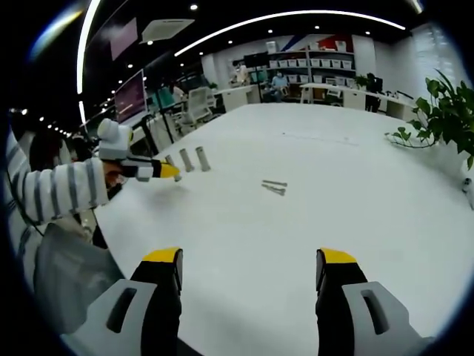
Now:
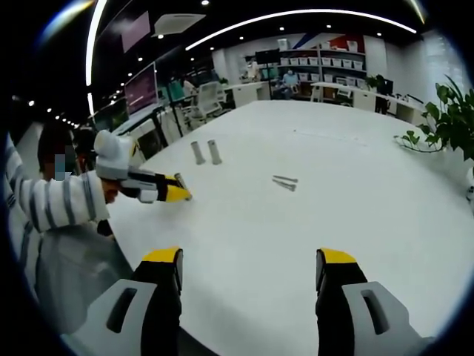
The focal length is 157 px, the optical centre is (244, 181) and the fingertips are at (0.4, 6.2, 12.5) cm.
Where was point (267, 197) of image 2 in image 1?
[259, 202]
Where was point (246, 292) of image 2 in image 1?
[241, 297]
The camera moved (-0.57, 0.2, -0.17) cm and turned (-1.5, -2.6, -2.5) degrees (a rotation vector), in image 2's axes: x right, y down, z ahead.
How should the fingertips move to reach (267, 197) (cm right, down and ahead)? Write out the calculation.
Match in image 1: (259, 202)
Lens distortion: small
Corrected for the turn = (259, 202) rotated by (1.5, 2.6, 2.5) degrees = (265, 199)
Disparity in x = 265 - 267 = -2 px, too small to triangulate
Estimated depth ≈ 28.7 cm
Right of the camera = (x - centre x) × depth / focal length = (267 - 244) × 28.7 / 157 = 4.2 cm
Down from the camera = (y - centre y) × depth / focal length = (197 - 181) × 28.7 / 157 = 2.9 cm
From the fingertips = (right, down, depth) - fingertips = (4.2, 2.9, 28.7) - (0.4, 6.2, 12.5) = (3.8, -3.3, 16.2) cm
Between the fingers? no
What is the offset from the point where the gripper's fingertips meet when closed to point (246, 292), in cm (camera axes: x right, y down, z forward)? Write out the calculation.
Match in image 1: (241, 297)
Lens distortion: too large to triangulate
Estimated depth ≈ 16.0 cm
Right of the camera ≈ 0.2 cm
Down from the camera ≈ 13.8 cm
From the fingertips = (right, down, depth) - fingertips = (0.2, 13.8, 16.0) - (0.4, 6.2, 12.5) = (-0.2, 7.6, 3.5) cm
Between the fingers? no
